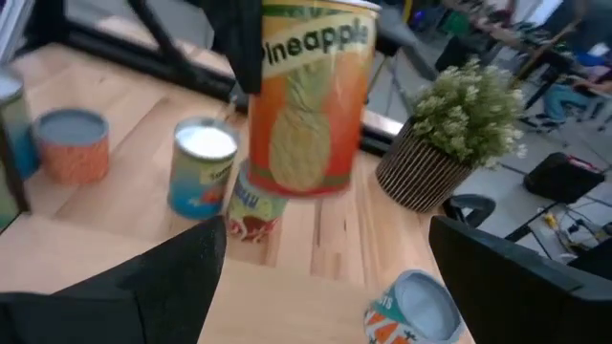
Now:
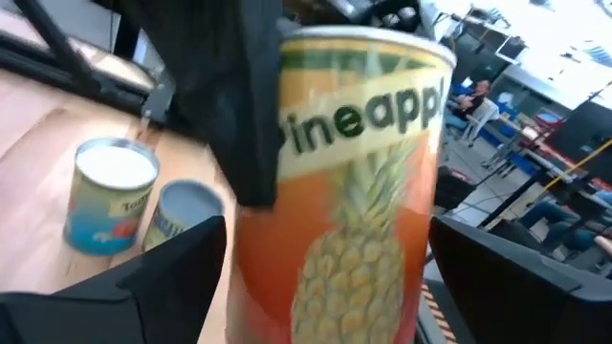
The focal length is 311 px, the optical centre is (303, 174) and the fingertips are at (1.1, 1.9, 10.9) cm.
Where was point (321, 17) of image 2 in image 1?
out of view
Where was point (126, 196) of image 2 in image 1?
[213, 166]
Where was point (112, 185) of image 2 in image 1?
[201, 156]
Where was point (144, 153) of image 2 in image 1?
[227, 130]
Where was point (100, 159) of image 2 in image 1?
[193, 135]
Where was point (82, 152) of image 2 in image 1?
[180, 129]
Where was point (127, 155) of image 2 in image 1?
[214, 132]
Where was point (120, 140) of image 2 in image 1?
[209, 120]
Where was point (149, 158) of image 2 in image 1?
[231, 134]
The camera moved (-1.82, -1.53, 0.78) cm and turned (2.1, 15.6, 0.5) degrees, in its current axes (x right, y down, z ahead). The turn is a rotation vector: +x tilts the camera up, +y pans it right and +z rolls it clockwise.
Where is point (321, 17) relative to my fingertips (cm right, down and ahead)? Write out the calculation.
In image 1: out of view, so can't triangulate
Depth by eye ≈ 15.1 cm
Right of the camera = (x − centre x) × depth ÷ focal length = (321 − 303) × 15.1 ÷ 311 = 0.9 cm
Down from the camera = (y − centre y) × depth ÷ focal length = (17 − 174) × 15.1 ÷ 311 = -7.6 cm
Offset = (right, down, depth) − fingertips = (0.9, -7.6, 15.1) − (1.1, 1.9, 10.9) = (-0.2, -9.5, 4.2) cm
Would the fingertips close on that exact spot? no
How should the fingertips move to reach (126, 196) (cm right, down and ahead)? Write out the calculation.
In image 1: (213, 166)
Lens distortion: small
Without the rotation = (213, 166) rotated by (-2.1, -15.6, -0.5) degrees = (111, 178)
Parallax in y = 178 − 196 = -18 px
Pixels from centre = 178 − 174 = 4 px
Depth = (focal length × move down − pixels from centre × move ahead) ÷ parallax = (311 × (-1.53) − 4 × 0.78) ÷ (-18) = (-475.83 − 3.12) ÷ (-18) = -478.95 ÷ (-18) = 26.6 cm
Right of the camera ≈ -15.3 cm
Down from the camera ≈ 1.9 cm
Offset = (right, down, depth) − fingertips = (-15.3, 1.9, 26.6) − (1.1, 1.9, 10.9) = (-16.4, 0.0, 15.7) cm
Would the fingertips close on that exact spot? no
